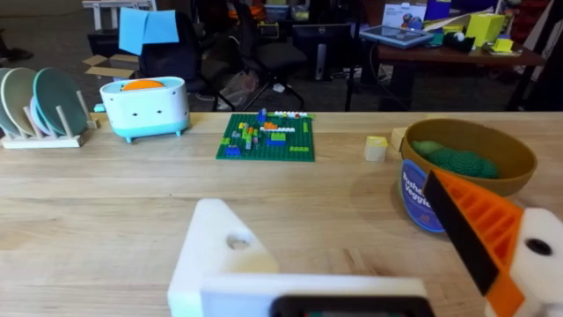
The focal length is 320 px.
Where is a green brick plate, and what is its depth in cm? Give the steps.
Pixel: (266, 136)
Edges: (223, 133), (312, 136)
Size in the image = √((312 - 223)² + (136 - 133)²) = 89 px
Physical size ≈ 16.1 cm
Depth = focal length × physical size / size in the image = 320 × 16.1 / 89 = 57.9 cm
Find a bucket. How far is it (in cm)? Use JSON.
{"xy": [520, 158], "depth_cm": 37.3}
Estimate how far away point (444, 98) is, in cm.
269.5
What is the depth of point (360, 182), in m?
0.474
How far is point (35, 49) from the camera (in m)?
3.375
